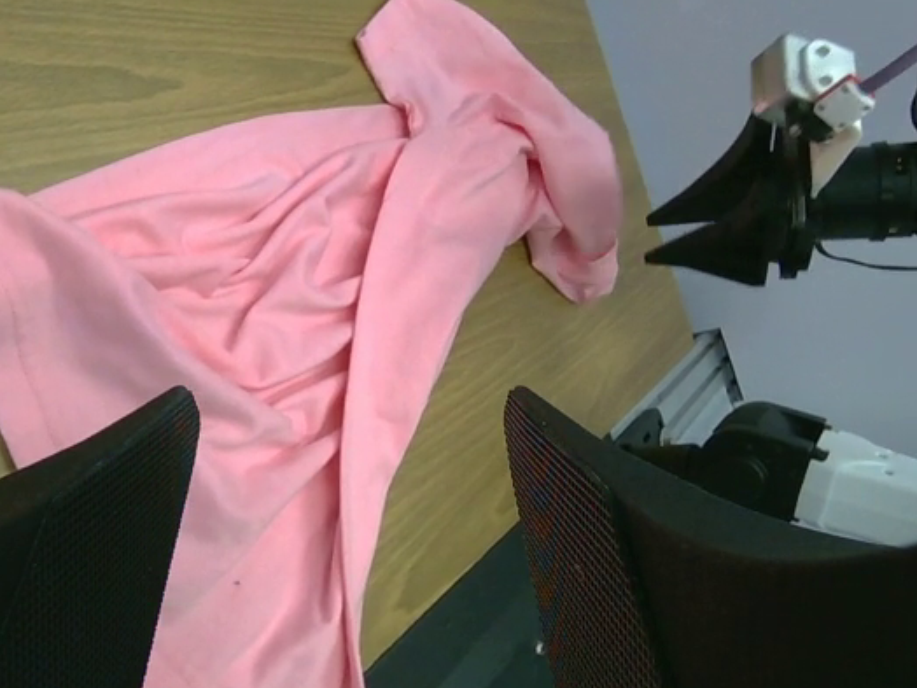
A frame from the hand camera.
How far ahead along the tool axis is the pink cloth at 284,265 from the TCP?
16.5 cm
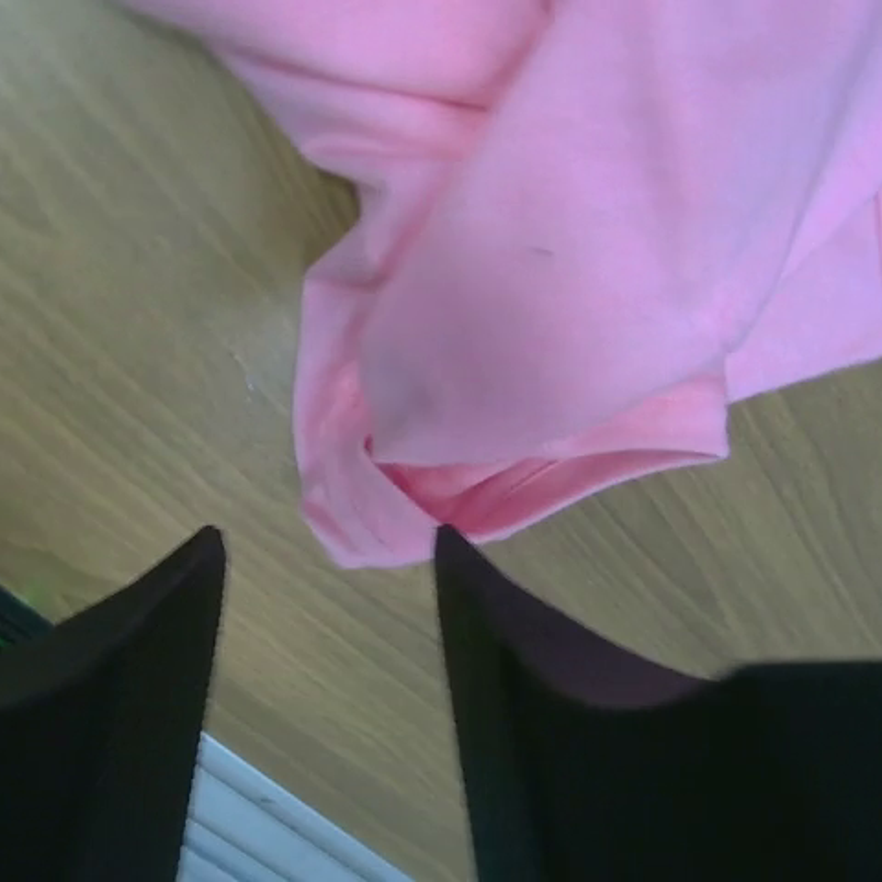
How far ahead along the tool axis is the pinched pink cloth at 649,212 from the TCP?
3.8 cm
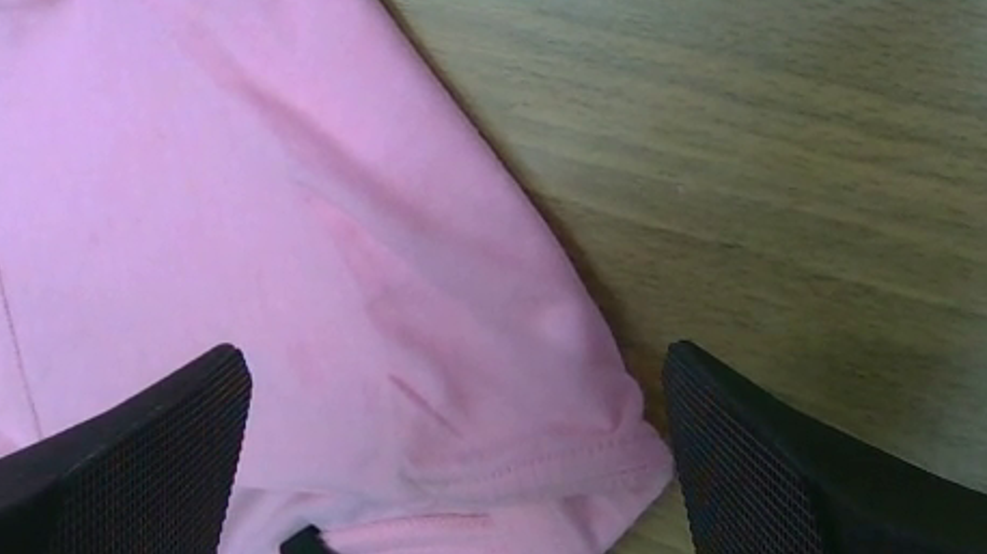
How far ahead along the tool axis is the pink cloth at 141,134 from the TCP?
9.6 cm
